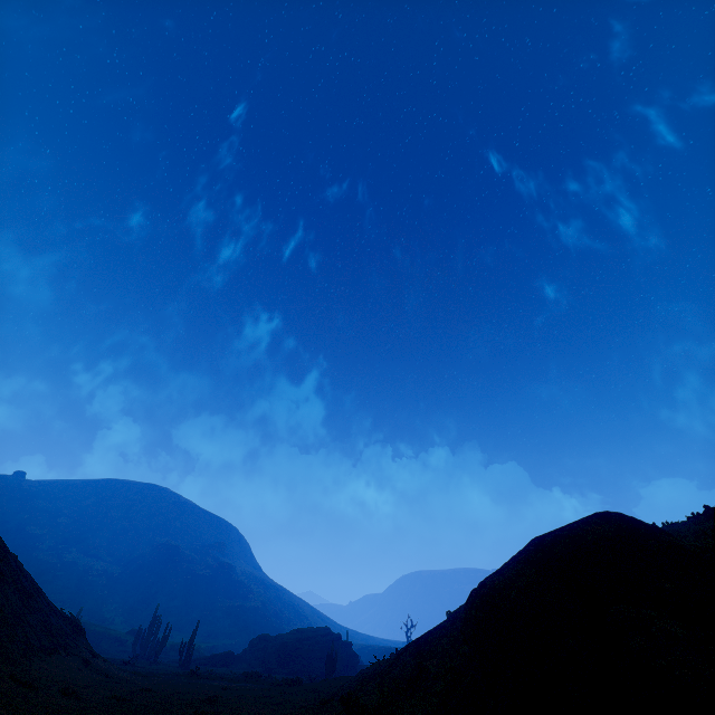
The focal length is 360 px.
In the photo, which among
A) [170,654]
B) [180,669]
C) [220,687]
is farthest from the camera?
[170,654]

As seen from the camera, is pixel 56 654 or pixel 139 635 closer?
pixel 56 654

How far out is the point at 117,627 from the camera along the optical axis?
6362 centimetres

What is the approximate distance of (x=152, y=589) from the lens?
76.1 metres

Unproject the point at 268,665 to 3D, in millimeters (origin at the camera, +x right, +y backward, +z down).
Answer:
(-10333, -41594, 35810)

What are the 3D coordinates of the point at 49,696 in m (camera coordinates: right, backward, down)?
(-7.95, -9.23, 8.76)

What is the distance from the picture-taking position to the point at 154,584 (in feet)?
254

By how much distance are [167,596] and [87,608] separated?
1368 cm

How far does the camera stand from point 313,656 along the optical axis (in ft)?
141

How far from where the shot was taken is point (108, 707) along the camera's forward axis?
31.9 feet

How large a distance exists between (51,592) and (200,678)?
68.0 metres

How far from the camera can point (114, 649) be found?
50.6m

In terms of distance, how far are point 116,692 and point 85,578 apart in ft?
276

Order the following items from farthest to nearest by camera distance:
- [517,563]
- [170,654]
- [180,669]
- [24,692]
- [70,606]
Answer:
[70,606]
[170,654]
[180,669]
[24,692]
[517,563]

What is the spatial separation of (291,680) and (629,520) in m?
25.7

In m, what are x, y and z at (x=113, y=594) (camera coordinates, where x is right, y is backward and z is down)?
(-49.67, -72.75, 48.31)

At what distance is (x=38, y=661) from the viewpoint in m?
12.7

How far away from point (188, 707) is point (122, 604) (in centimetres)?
8176

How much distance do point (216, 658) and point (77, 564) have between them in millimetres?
58079

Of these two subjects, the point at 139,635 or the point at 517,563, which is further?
the point at 139,635

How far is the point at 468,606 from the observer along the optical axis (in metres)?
5.13

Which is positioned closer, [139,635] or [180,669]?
[180,669]

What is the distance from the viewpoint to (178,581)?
79812 mm
